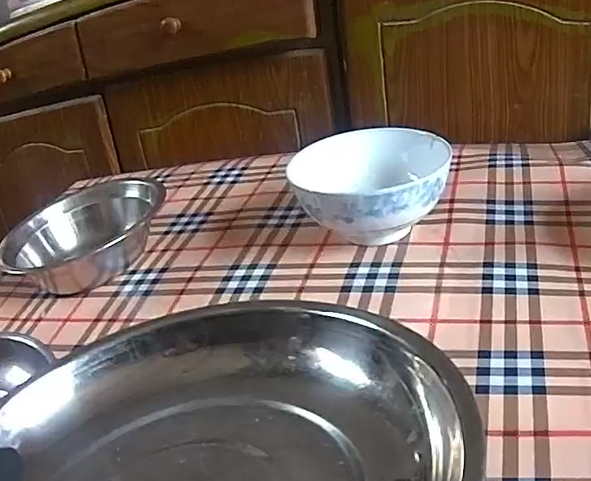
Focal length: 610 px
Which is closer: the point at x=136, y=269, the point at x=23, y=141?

point at x=136, y=269

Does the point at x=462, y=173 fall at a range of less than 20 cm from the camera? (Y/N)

N.

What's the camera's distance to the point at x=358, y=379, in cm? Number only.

20.3

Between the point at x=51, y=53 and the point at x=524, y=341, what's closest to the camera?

point at x=524, y=341

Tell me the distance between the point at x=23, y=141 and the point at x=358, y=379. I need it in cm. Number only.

99.8

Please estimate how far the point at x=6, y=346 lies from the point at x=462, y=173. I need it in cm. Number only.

43.0

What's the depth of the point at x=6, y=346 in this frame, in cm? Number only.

43.0

